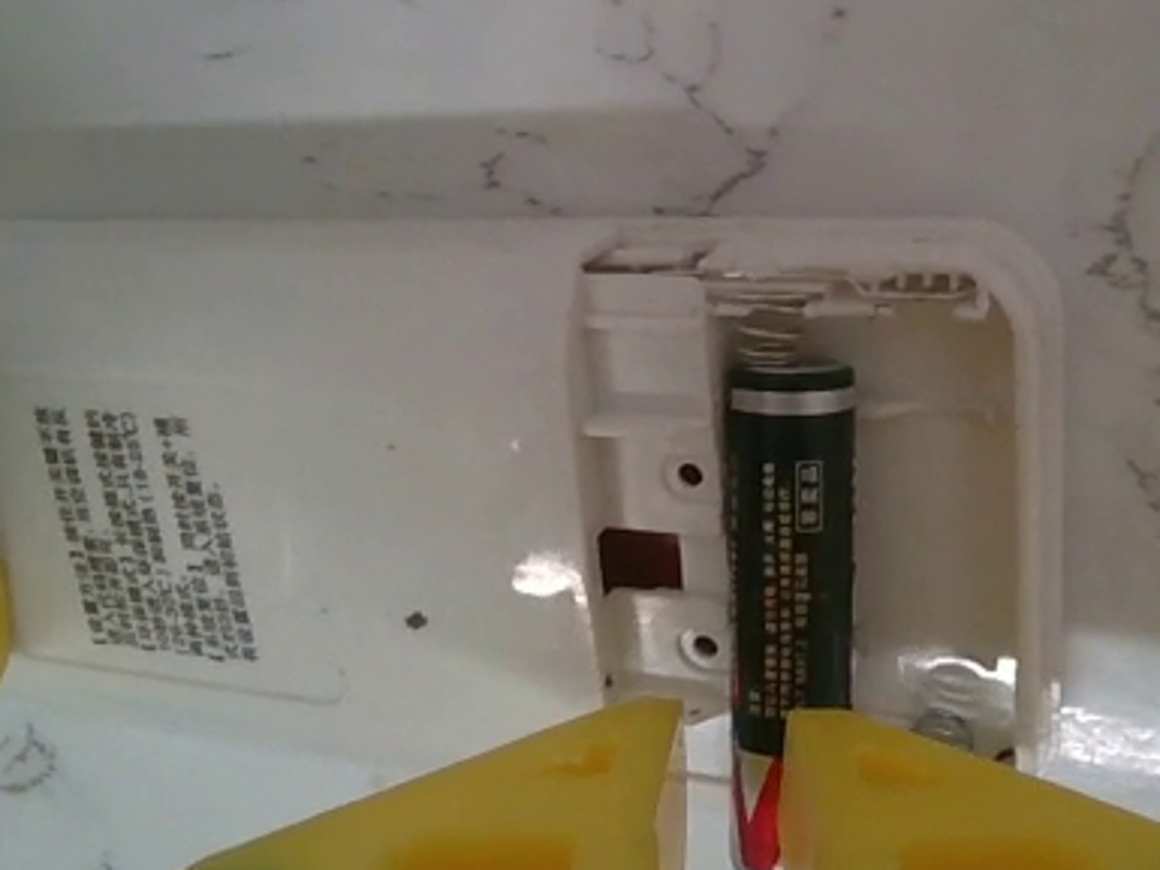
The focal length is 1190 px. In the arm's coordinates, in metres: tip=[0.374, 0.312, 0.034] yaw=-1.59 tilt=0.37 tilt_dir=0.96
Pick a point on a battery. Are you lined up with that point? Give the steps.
Battery: pixel (787, 413)
Spot straight below the gripper: (760, 724)
Gap right in the picture ≈ 0.002 m
Gap up in the picture ≈ 0.027 m
Picture right, in the arm's axes = (cos(yaw), sin(yaw)) = (cos(-1.59), sin(-1.59)) = (-0.019, -1.000)
Picture up, in the arm's axes = (-sin(yaw), cos(yaw)) = (1.000, -0.019)
Move = gap right * picture right + gap up * picture up = 0.002 * (-0.019, -1.000) + 0.027 * (1.000, -0.019) = (0.027, -0.003) m
New position = tip + move = (0.374, 0.312) + (0.027, -0.003) = (0.401, 0.309) m
Length of the move = sqrt(0.027^2 + (-0.003)^2) = 0.027 m
Lined up (within 0.02 m)? 0.027 >= 0.02, so no
